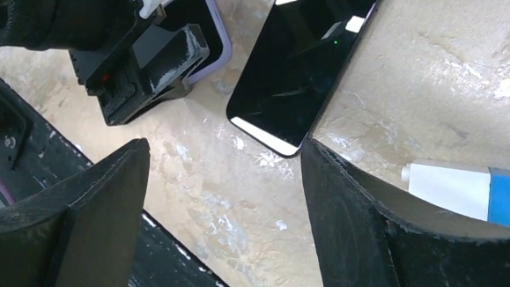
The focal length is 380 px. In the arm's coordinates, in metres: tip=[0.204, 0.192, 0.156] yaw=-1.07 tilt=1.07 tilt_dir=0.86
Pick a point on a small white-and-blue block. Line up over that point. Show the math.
Small white-and-blue block: at (472, 191)
Spot straight below the gripper: (333, 164)
Gap right in the image ≈ 0.082 m
Gap up in the image ≈ -0.014 m
Image right, in the arm's axes = (cos(yaw), sin(yaw)) = (cos(-1.07), sin(-1.07)) = (0.480, -0.877)
Image up, in the arm's axes = (-sin(yaw), cos(yaw)) = (0.877, 0.480)
Move = gap right × image right + gap up × image up = 0.082 × (0.480, -0.877) + (-0.014) × (0.877, 0.480) = (0.027, -0.079) m
Target = tip + move = (0.204, 0.192) + (0.027, -0.079) = (0.231, 0.113) m
Distance to move = √(0.027² + (-0.079)²) = 0.083 m
Lined up before moving (within 0.02 m)? 0.083 ≥ 0.02, so no
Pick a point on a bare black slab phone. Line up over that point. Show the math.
Bare black slab phone: at (310, 48)
Spot straight below the gripper: (333, 164)
Gap right in the image ≈ -0.008 m
Gap up in the image ≈ 0.081 m
Image right, in the arm's axes = (cos(yaw), sin(yaw)) = (cos(-1.07), sin(-1.07)) = (0.480, -0.877)
Image up, in the arm's axes = (-sin(yaw), cos(yaw)) = (0.877, 0.480)
Move = gap right × image right + gap up × image up = -0.008 × (0.480, -0.877) + 0.081 × (0.877, 0.480) = (0.067, 0.046) m
Target = tip + move = (0.204, 0.192) + (0.067, 0.046) = (0.271, 0.238) m
Distance to move = √(0.067² + 0.046²) = 0.081 m
Lined up before moving (within 0.02 m)? 0.081 ≥ 0.02, so no
